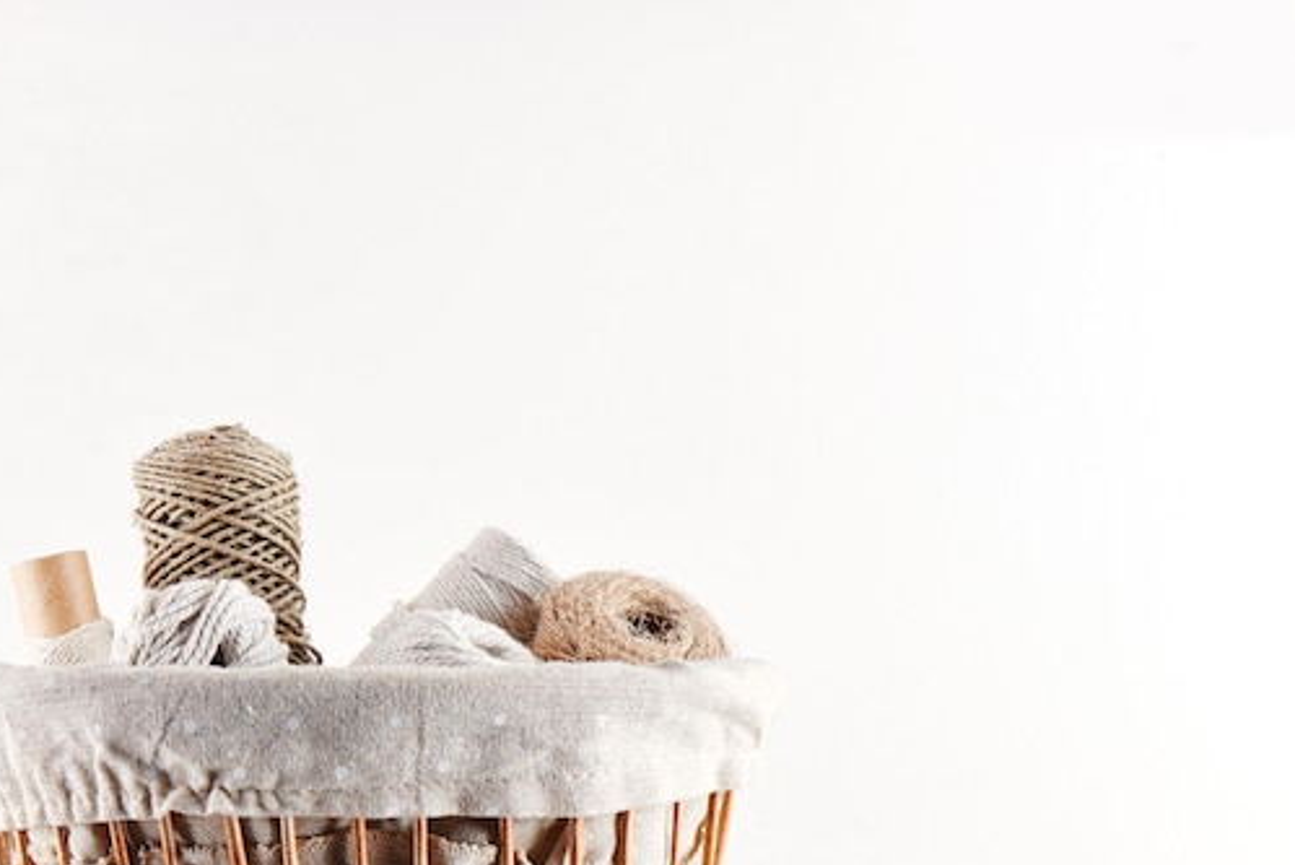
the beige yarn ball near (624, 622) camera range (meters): 1.56
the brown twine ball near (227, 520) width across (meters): 0.08
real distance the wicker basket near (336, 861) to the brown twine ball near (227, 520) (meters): 0.20
